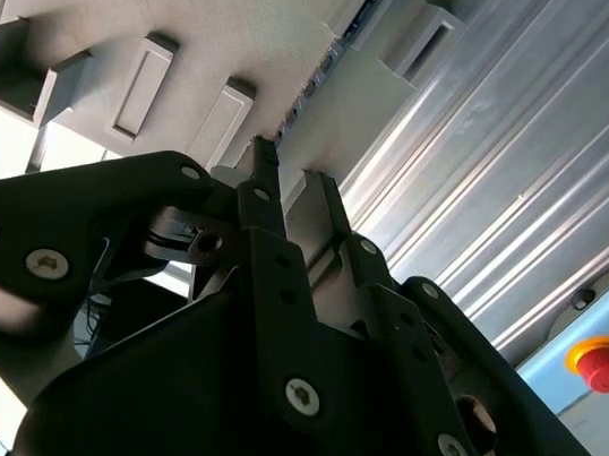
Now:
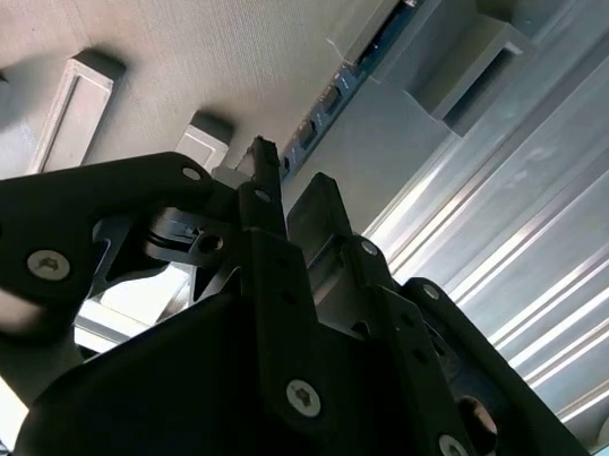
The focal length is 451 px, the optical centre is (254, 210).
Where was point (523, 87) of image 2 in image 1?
[464, 56]
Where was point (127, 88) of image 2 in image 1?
[179, 61]
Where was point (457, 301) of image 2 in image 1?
[427, 227]
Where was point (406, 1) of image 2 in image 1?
out of view
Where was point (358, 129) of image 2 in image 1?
[346, 88]
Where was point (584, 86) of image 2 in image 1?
[508, 54]
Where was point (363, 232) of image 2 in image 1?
[353, 171]
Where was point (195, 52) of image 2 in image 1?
[229, 33]
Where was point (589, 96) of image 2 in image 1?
[512, 62]
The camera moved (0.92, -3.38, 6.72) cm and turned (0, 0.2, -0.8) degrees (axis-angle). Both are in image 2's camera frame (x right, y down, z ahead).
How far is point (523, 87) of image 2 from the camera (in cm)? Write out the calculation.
In image 1: (464, 56)
Lens distortion: small
Without the rotation = (464, 56) rotated by (0, -0.2, 0.8) degrees = (464, 59)
Disparity in x = 464 - 523 = -59 px
Pixels from centre = 464 - 254 = 210 px
Depth = (focal length * move right - pixels from centre * move ahead) / disparity = (451 * 0.92 - 210 * 6.72) / (-59) = (414.92 - 1411.2) / (-59) = -996.28 / (-59) = 16.9 cm
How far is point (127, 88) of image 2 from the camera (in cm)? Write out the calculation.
In image 1: (179, 61)
Lens distortion: small
Without the rotation = (179, 61) rotated by (0, -0.2, 0.8) degrees = (179, 60)
Disparity in x = 179 - 127 = 52 px
Pixels from centre = 179 - 254 = -75 px
Depth = (focal length * move right - pixels from centre * move ahead) / disparity = (451 * 0.92 - (-75) * 6.72) / 52 = (414.92 - (-504)) / 52 = 918.92 / 52 = 17.7 cm
